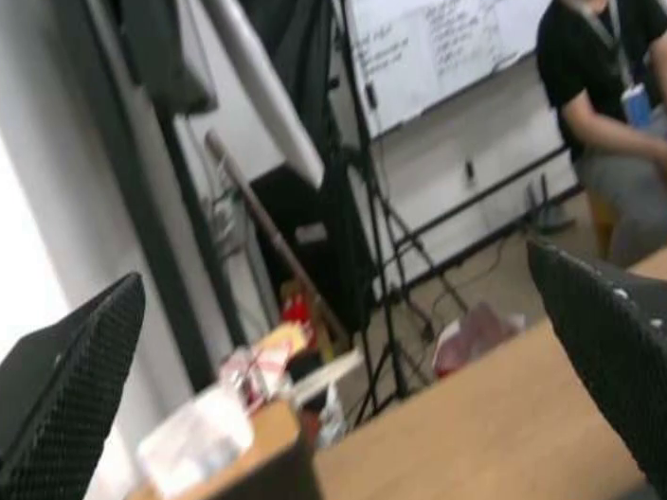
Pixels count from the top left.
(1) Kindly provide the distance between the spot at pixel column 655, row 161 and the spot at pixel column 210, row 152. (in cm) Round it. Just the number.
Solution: 204
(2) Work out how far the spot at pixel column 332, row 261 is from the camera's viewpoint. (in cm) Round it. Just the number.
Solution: 264
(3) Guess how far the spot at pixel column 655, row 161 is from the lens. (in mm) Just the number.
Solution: 1733
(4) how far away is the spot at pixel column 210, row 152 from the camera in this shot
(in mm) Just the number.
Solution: 2584
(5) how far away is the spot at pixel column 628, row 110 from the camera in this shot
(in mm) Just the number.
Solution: 1812
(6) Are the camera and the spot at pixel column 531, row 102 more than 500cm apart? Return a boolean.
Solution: False
